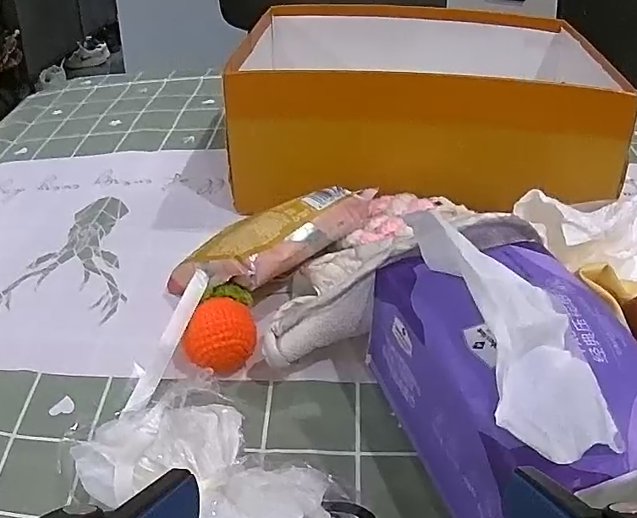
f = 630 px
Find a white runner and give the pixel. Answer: (11, 272)
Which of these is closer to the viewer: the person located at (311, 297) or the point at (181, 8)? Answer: person not visible
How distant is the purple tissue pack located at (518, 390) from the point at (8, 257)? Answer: 44.1 centimetres
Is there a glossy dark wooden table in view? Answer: nope
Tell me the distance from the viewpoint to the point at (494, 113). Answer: 44.4 centimetres
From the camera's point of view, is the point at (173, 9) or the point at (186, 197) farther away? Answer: the point at (173, 9)
